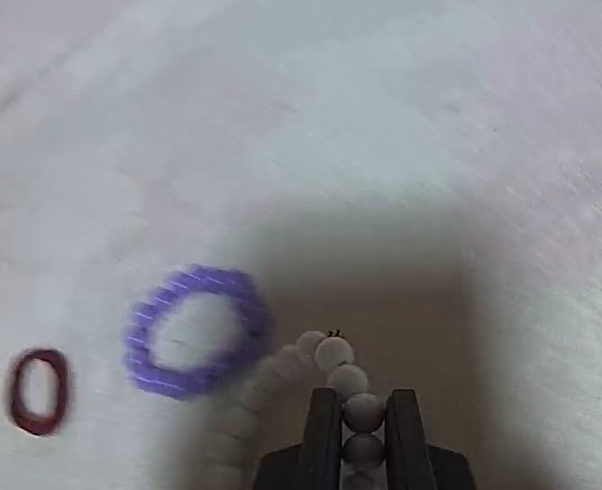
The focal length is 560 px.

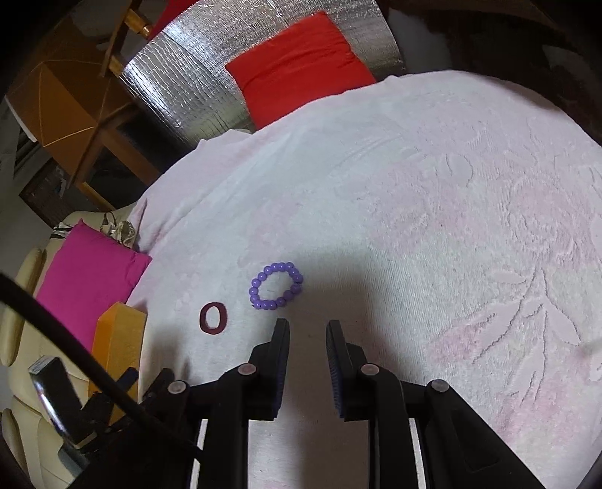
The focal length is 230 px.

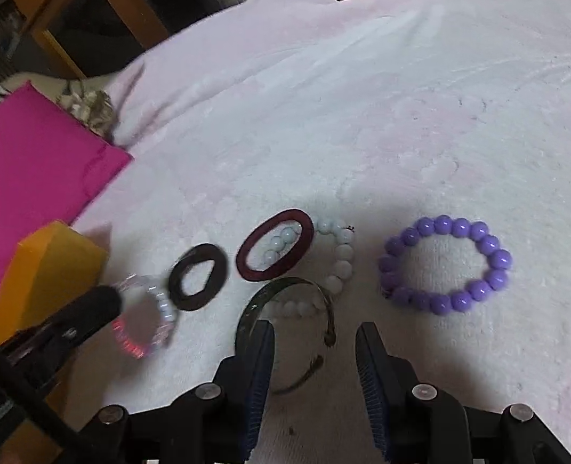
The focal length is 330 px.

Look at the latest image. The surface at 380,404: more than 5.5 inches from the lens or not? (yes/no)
no
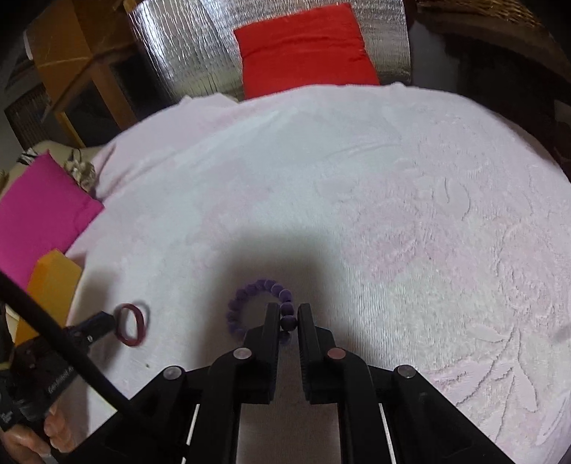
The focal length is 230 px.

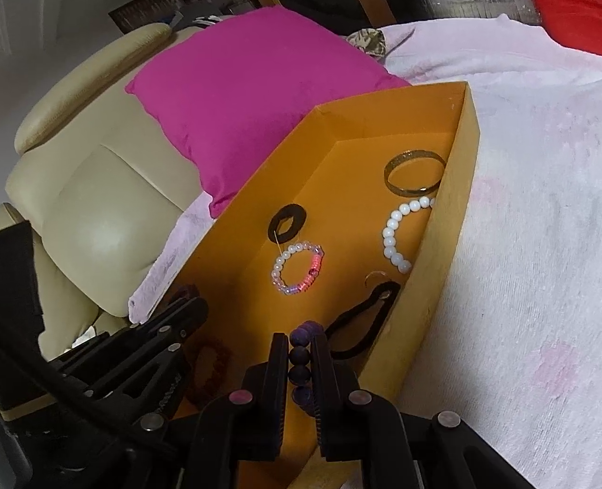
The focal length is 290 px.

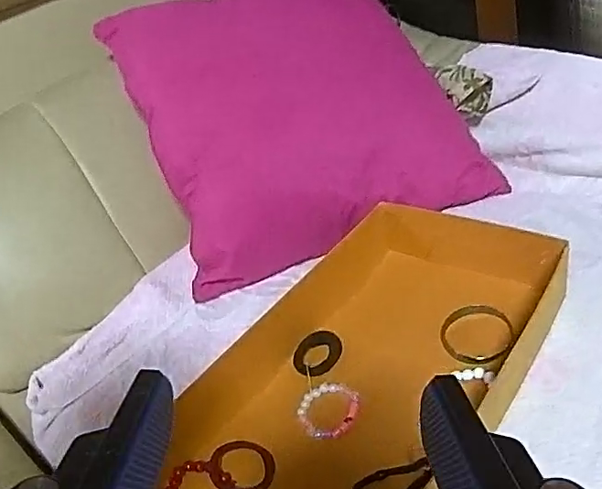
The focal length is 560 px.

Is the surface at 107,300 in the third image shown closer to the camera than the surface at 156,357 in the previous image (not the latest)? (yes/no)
no
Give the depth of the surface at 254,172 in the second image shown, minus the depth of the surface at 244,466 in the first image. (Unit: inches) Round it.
10 inches
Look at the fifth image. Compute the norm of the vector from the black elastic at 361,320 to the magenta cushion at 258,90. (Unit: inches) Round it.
14 inches
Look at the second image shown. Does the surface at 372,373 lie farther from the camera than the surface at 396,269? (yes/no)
no
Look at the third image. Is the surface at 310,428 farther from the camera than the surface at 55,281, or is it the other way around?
the surface at 55,281
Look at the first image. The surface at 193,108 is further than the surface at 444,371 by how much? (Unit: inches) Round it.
5 inches
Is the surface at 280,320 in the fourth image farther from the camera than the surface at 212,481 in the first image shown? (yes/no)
no
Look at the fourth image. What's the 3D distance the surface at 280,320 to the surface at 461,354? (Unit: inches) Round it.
5 inches
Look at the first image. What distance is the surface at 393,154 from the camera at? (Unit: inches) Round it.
8 inches
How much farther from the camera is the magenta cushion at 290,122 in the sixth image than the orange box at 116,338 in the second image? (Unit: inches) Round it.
13 inches
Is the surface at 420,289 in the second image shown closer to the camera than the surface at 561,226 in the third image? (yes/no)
no
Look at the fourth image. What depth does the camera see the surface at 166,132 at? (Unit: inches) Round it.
18 inches
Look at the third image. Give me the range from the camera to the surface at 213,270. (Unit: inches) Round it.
8 inches
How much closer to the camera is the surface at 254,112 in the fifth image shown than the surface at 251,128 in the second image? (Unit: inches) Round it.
18 inches
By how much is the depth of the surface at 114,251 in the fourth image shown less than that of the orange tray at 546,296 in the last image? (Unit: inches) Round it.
5 inches
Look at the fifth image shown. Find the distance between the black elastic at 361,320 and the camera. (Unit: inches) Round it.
7 inches
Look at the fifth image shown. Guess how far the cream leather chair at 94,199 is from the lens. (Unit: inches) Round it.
16 inches
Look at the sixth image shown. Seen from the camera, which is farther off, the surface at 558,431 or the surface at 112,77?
the surface at 112,77
